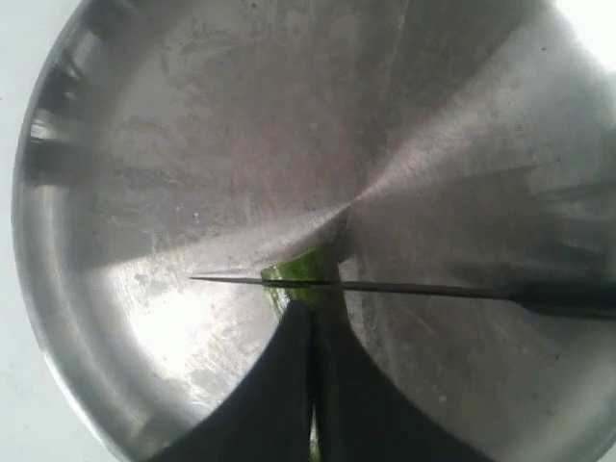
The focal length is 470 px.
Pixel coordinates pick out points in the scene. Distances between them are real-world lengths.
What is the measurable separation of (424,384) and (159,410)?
0.350ft

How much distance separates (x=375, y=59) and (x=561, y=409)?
157 mm

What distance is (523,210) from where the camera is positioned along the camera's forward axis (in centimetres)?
19.2

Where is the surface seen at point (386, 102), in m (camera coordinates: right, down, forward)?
(0.033, -0.044, 0.197)

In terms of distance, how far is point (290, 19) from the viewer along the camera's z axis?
200 millimetres

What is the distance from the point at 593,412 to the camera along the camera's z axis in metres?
0.184

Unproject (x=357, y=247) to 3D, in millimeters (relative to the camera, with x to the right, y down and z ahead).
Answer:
(21, 16, 193)

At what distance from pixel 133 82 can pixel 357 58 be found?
0.306 feet

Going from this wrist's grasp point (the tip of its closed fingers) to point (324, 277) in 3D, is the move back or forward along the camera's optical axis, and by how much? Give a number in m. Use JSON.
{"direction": "forward", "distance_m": 0.069}

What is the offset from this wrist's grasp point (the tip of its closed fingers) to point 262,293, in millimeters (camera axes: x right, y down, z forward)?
(-20, 2, 74)

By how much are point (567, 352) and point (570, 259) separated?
3.6 cm

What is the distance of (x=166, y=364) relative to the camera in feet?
0.636

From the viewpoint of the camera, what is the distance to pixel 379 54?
19.8 centimetres

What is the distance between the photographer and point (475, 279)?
0.191 m

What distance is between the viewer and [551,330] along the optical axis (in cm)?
18.8

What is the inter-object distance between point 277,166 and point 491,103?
0.091m

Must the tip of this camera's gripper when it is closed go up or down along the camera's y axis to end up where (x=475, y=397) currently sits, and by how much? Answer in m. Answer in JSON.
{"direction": "down", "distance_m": 0.042}

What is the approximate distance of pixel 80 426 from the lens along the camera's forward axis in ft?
0.632

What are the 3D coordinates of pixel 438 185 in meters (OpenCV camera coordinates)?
(0.054, -0.010, 0.194)

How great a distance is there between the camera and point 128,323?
194 mm

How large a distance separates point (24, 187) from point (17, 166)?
0.57 inches

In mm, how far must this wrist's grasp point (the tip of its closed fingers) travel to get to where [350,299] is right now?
75
